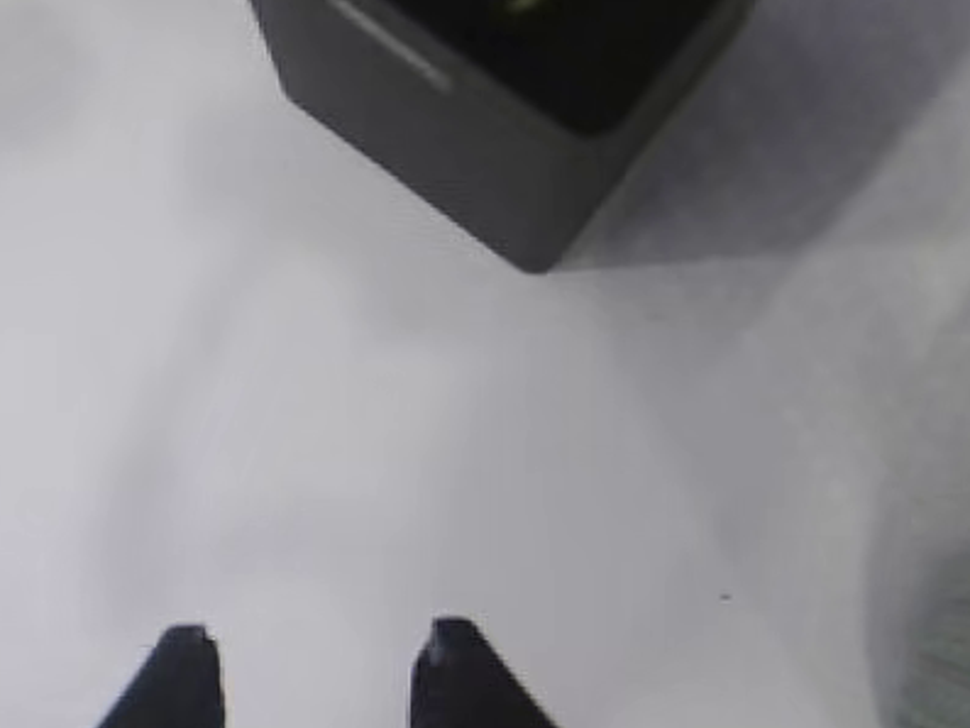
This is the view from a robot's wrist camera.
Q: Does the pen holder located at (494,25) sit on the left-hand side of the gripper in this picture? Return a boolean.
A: false
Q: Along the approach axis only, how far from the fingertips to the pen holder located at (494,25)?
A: 0.154 metres
